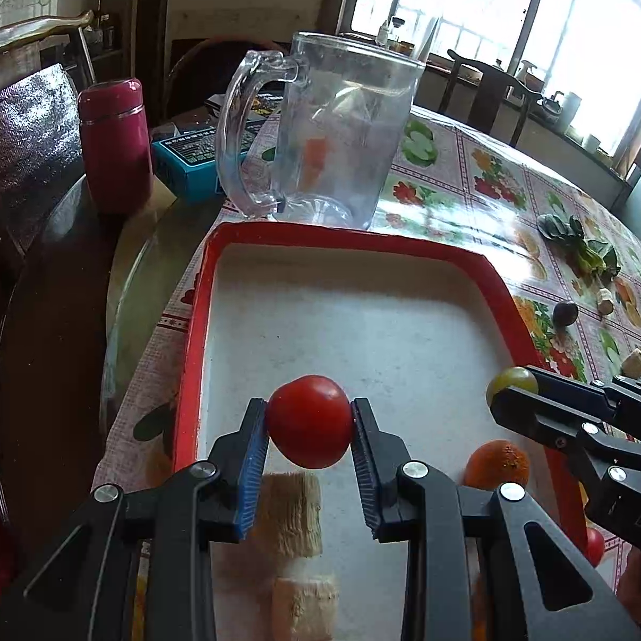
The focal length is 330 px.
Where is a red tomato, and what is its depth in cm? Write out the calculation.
Position in the image: (307, 415)
Edge pixels: (272, 440), (349, 405)
Apparent span = √((349 − 272)² + (440 − 405)²) = 85 px
Real span ≈ 2.9 cm
Depth = focal length × real span / apparent span = 330 × 2.9 / 85 = 11.3 cm
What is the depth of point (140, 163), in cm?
25.5
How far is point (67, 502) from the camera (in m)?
0.129
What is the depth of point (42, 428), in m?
0.151
